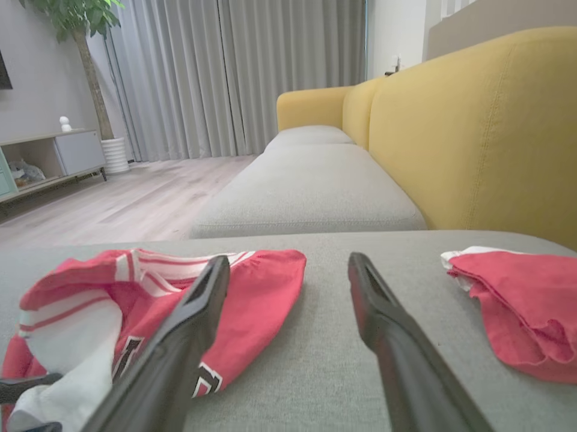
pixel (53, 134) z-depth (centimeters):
232.8
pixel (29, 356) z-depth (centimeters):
19.8
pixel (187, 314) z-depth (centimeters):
7.9
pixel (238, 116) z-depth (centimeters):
371.8
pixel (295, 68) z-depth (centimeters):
351.0
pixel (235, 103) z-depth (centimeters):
367.4
